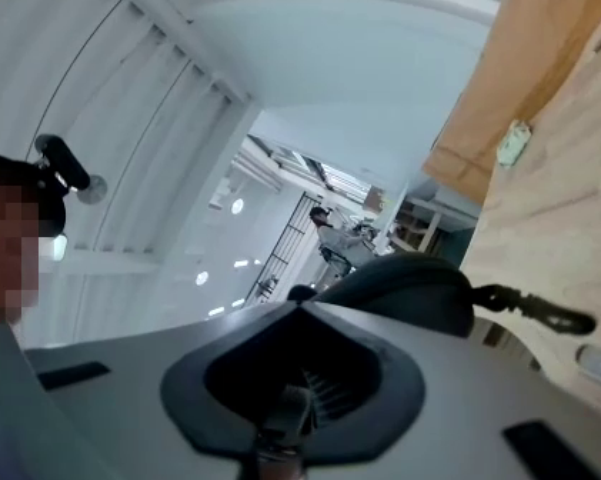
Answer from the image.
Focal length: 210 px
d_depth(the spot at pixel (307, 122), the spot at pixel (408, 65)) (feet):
4
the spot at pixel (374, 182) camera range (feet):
8
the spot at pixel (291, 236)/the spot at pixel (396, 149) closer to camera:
spot at pixel (396, 149)
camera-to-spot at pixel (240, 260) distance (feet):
18
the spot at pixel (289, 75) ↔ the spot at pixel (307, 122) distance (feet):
2
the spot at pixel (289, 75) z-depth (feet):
4
